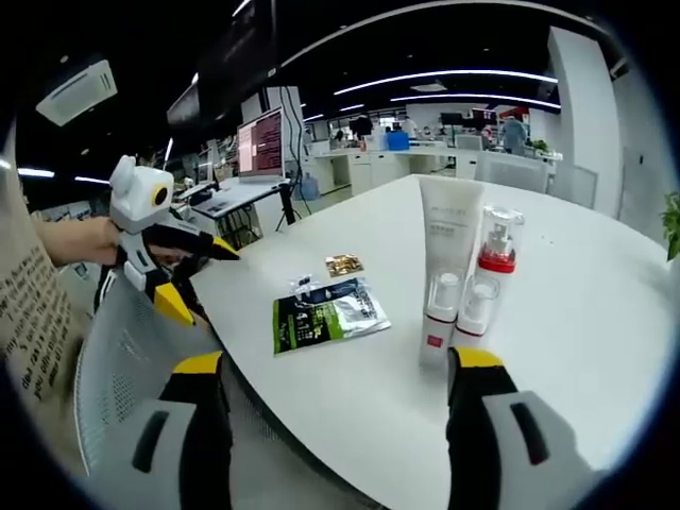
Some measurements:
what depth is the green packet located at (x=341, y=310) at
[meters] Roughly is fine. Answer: 0.32 m, roughly.
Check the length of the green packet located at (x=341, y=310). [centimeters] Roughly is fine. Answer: 16 cm end to end.
